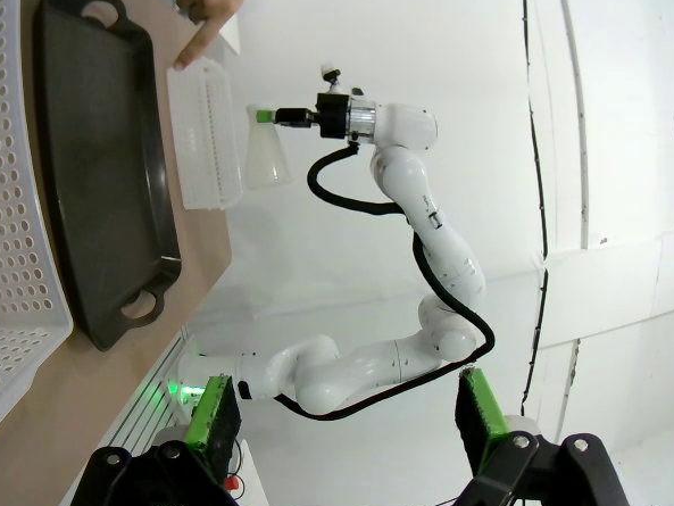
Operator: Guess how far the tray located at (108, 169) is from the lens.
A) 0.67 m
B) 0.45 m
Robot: B) 0.45 m
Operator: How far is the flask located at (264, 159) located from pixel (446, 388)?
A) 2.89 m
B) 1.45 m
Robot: B) 1.45 m
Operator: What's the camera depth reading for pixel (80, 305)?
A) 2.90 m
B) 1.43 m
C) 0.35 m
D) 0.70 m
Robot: C) 0.35 m
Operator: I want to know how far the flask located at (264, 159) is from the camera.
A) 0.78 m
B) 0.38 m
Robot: A) 0.78 m
